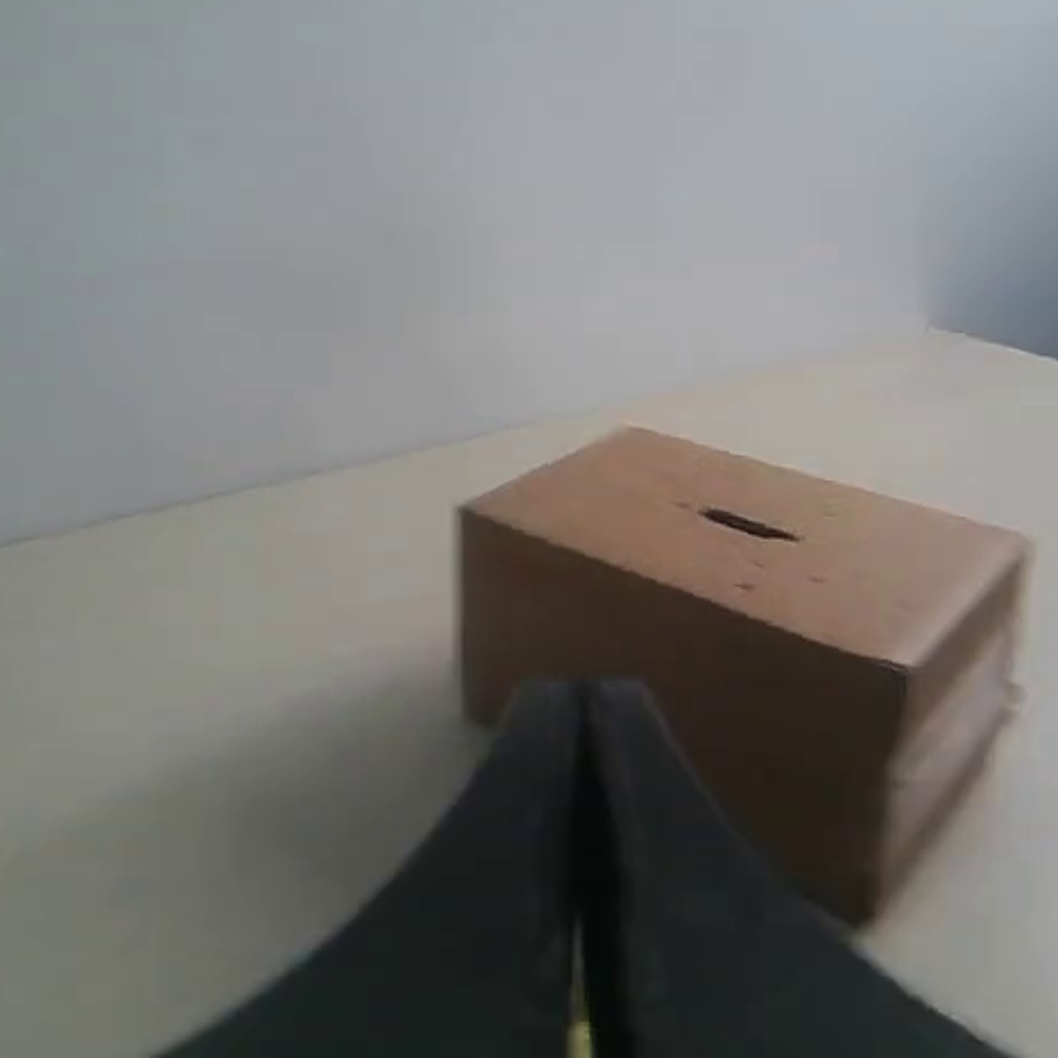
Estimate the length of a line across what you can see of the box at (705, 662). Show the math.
True span ≈ 22.4 cm
Opposite edges: (461, 594), (990, 743)
Span in the image = √((990 − 461)² + (743 − 594)²) = 550 px
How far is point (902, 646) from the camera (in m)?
0.362
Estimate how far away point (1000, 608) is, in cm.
42.7
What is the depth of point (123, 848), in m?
0.415
